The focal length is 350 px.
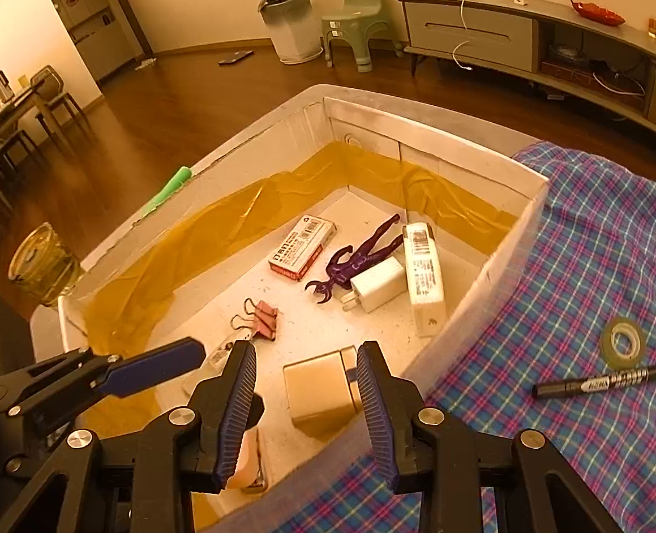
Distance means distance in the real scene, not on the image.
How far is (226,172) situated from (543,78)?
1.377 metres

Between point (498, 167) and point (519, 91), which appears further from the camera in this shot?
point (519, 91)

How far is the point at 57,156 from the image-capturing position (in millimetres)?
2496

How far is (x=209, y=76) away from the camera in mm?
2387

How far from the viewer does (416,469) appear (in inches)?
2.59

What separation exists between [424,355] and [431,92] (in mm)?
1594

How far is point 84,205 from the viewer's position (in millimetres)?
1609

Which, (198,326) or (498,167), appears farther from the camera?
(198,326)

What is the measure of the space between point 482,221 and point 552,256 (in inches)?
3.97

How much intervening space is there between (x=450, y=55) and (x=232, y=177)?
144.8 cm

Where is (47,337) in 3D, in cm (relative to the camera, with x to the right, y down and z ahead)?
(-39.7, 10.5, 37.0)

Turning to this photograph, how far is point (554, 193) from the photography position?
0.314 m

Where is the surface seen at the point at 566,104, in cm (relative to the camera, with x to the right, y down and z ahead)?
(108.6, -70.9, 116.5)

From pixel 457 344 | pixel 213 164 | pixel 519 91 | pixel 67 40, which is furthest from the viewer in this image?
pixel 67 40

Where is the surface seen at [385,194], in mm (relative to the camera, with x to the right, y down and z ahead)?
(58, -72, 342)

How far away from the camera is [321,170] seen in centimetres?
35.5

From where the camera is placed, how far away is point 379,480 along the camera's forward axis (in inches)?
8.31

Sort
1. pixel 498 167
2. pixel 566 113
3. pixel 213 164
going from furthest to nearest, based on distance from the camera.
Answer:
pixel 566 113 > pixel 213 164 > pixel 498 167

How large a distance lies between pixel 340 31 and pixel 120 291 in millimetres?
1852

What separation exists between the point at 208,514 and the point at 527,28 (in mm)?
1544

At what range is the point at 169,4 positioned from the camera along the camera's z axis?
2.814 meters

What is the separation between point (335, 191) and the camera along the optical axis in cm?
38.4

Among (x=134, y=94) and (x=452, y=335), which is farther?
(x=134, y=94)
